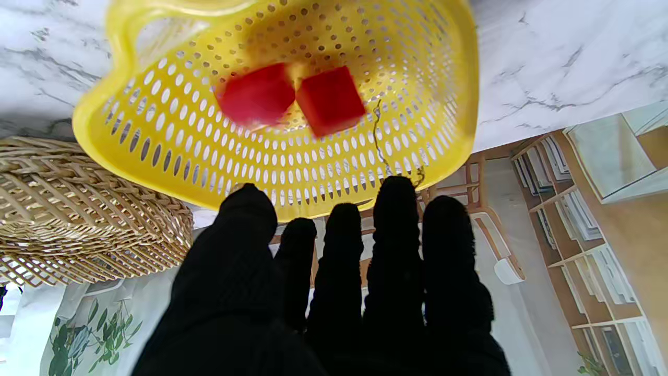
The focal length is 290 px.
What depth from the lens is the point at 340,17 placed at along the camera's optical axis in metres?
0.145

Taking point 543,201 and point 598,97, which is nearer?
point 598,97

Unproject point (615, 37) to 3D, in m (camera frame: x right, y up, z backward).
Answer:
(0.184, 0.104, -0.178)

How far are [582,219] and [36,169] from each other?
0.798 meters

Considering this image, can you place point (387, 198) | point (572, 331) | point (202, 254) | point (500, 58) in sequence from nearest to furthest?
point (202, 254)
point (387, 198)
point (500, 58)
point (572, 331)

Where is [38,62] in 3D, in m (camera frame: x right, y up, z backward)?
(-0.159, 0.076, -0.153)

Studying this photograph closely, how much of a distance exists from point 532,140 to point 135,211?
2.522 feet

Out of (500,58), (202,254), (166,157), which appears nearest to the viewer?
(202,254)

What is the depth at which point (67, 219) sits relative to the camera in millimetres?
184

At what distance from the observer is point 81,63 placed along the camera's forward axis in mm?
158

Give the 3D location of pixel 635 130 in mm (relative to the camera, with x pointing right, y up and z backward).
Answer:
(637, 143, -578)

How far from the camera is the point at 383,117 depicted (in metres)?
0.206

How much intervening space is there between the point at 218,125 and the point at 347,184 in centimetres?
10.0

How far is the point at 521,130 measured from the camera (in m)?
0.272

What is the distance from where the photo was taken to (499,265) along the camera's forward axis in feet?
1.861

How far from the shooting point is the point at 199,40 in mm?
146

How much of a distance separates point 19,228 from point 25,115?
9.18 inches

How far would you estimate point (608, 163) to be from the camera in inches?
22.92

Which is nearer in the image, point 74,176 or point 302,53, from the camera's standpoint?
point 302,53

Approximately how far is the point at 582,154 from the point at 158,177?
79.8 centimetres

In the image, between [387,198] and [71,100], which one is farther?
[71,100]

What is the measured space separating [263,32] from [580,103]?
10.50 inches

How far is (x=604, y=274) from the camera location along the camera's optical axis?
1.687 ft
